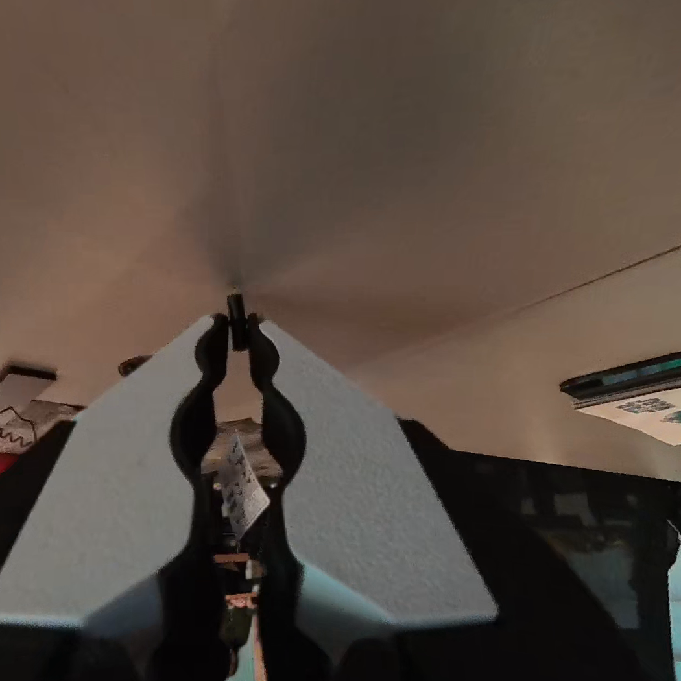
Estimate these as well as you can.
Would you say point (115, 96) or point (253, 549) is farther from the camera? point (253, 549)
Which one is more distant from the lens: point (390, 145) or point (619, 296)? point (619, 296)
Distance from camera to point (159, 106): does it exceed 2 inches? yes
Find the distance between point (194, 537) and the camera. 2.7 inches
From this vantage point, how far off is point (34, 609)? 2.2 inches
Could you tell me how far apart point (619, 296) and point (115, 96) really are? 6.6 inches
Calculate the distance from point (34, 609) to point (159, 106). 3.2 inches
